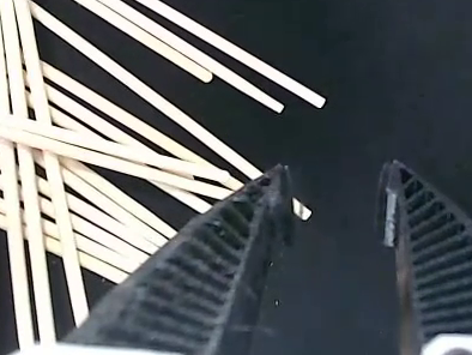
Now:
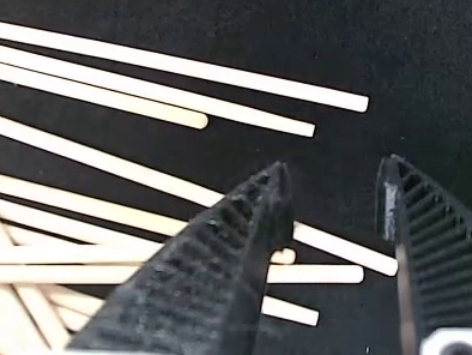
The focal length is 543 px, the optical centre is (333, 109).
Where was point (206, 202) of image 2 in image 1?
[194, 132]
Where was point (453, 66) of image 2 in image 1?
[386, 96]
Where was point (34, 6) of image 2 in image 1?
out of view
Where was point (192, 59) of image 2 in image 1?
[212, 30]
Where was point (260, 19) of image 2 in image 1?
[269, 20]
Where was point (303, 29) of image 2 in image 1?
[296, 37]
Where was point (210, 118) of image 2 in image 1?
[214, 77]
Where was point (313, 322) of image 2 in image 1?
hidden
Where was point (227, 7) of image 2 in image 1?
[248, 4]
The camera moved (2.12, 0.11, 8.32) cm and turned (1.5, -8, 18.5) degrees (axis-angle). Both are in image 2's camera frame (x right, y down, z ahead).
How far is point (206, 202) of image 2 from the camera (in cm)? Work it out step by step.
Same point in image 1: (194, 132)
Lens distortion: small
Corrected for the turn = (194, 132) rotated by (-1.5, 8, -18.5) degrees = (287, 175)
Parallax in x = 287 − 206 = 81 px
Pixels from centre = 287 − 333 = -46 px
Depth = (focal length × move right − pixels from centre × move ahead) ÷ parallax = (543 × 2.12 − (-46) × 8.32) ÷ 81 = (1151.16 − (-382.72)) ÷ 81 = 1533.88 ÷ 81 = 18.9 cm
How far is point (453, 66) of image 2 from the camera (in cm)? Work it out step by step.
Same point in image 1: (386, 96)
Lens distortion: small
Corrected for the turn = (386, 96) rotated by (-1.5, 8, -18.5) degrees = (458, 81)
Parallax in y = 81 − 66 = 15 px
Pixels from centre = 81 − 109 = -28 px
Depth = (focal length × move down − pixels from centre × move ahead) ÷ parallax = (543 × 0.11 − (-28) × 8.32) ÷ 15 = (59.73 − (-232.96)) ÷ 15 = 292.69 ÷ 15 = 19.5 cm
